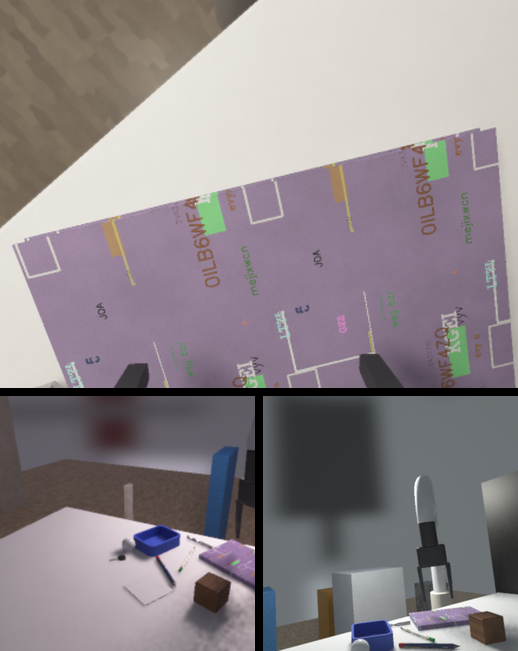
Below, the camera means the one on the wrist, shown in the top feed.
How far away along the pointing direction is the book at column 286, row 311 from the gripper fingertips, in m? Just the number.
0.04
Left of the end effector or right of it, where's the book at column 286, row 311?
right
